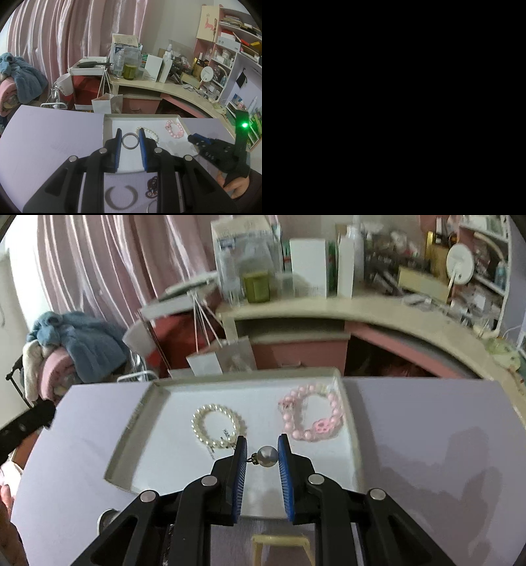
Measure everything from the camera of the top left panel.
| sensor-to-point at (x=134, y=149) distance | 0.266 meters |
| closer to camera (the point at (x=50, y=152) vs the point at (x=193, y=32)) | The point at (x=50, y=152) |
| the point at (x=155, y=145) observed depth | 0.088 meters |
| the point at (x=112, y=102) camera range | 0.591 meters |
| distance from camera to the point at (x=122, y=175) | 0.201 meters |
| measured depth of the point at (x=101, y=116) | 0.342 meters |
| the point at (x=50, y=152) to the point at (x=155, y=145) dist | 0.279 meters |
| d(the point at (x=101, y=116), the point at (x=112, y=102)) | 0.255 meters |
